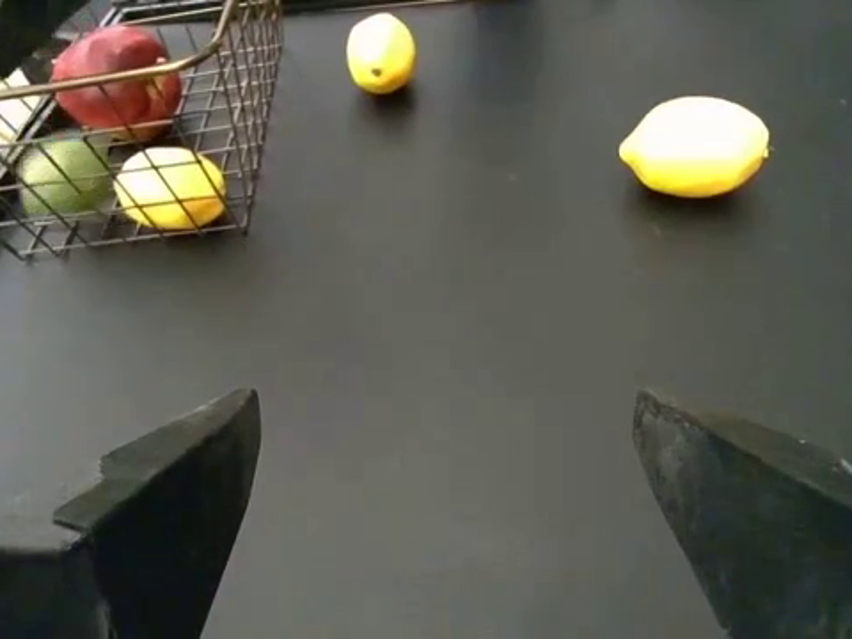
Could a parallel gripper set to 30 mm close around the lemon? Write 1 for yes and 0 for no. 0
Tell me which of the lemon and the red apple sits nearer to the lens. Reply in plain English. The lemon, by the look of it.
What is the distance between the lemon seen at x=171, y=187 and the red apple seen at x=96, y=55, measured point to point? Reply in plain English. Around 140 mm.
